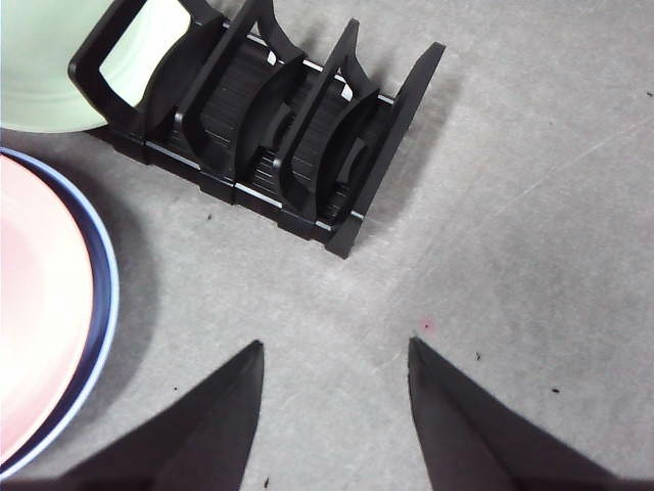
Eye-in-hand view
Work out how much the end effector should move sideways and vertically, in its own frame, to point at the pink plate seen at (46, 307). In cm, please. It's 17.4 cm to the left and 6.4 cm down.
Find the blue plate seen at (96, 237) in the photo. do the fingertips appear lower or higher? The fingertips are lower in the photo.
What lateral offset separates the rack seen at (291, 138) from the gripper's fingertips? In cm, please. Best guess: 2.4 cm to the left.
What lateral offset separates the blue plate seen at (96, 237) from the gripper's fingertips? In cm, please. Best guess: 14.0 cm to the left.
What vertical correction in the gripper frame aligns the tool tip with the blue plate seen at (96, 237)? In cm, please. The gripper's vertical error to the blue plate seen at (96, 237), expressed in its own frame, is 2.2 cm down.
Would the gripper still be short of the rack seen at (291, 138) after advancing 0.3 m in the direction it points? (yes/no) No
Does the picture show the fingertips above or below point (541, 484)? The fingertips appear above point (541, 484) in the picture.
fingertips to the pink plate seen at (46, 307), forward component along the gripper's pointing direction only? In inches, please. 5.6 in more.
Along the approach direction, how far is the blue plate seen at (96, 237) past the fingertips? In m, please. Roughly 0.150 m ahead of the tips.
